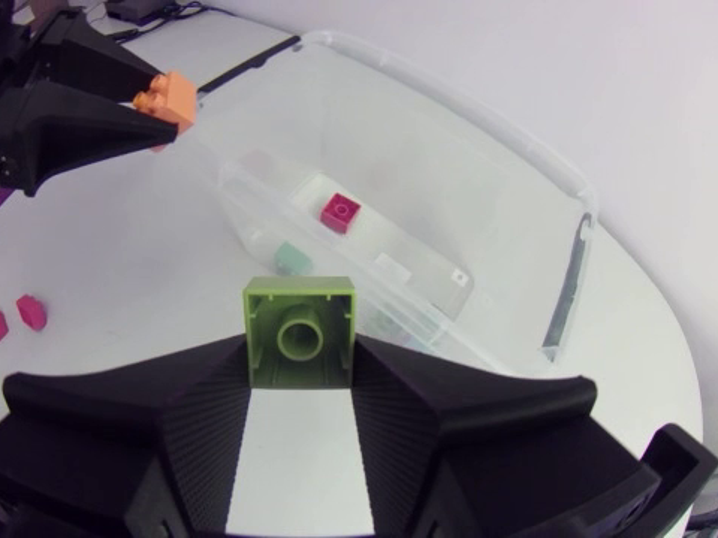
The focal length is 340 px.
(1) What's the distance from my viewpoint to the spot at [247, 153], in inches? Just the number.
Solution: 10.7
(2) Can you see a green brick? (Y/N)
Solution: Y
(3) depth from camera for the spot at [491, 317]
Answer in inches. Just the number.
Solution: 14.2
